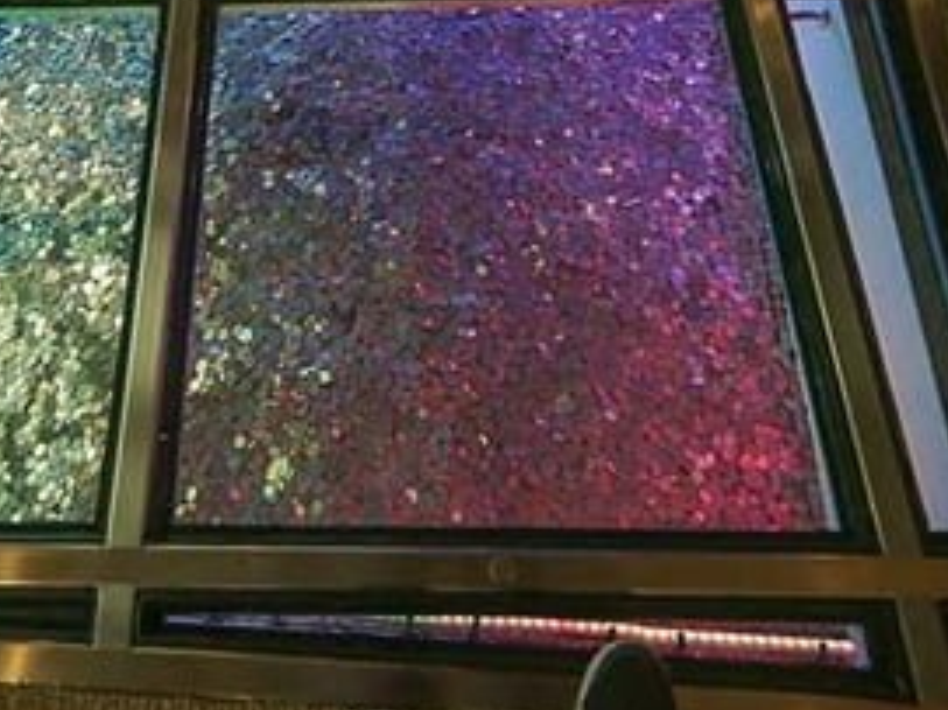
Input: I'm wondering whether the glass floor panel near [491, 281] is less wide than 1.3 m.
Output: Yes
